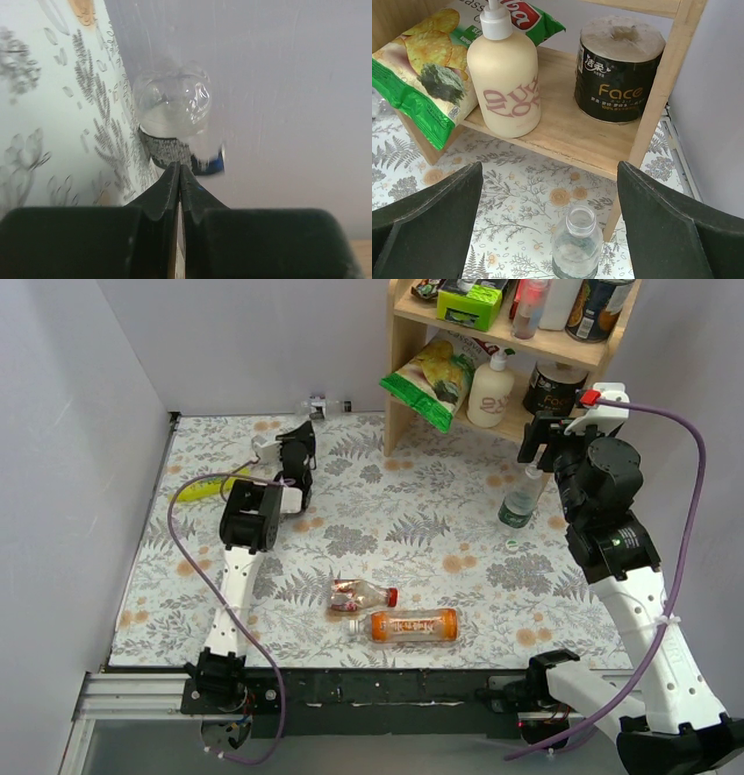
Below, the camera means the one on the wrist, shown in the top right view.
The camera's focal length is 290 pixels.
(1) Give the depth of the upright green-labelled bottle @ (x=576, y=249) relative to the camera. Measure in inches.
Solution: 12.6 in
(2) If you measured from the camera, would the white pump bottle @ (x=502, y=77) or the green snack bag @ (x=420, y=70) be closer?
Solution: the white pump bottle
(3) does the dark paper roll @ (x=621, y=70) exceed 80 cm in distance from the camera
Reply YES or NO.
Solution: NO
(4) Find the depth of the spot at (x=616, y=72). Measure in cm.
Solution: 32.5 cm
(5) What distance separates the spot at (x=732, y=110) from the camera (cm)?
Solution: 49.5 cm
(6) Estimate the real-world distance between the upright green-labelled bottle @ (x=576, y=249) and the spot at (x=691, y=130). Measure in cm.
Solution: 43.3 cm
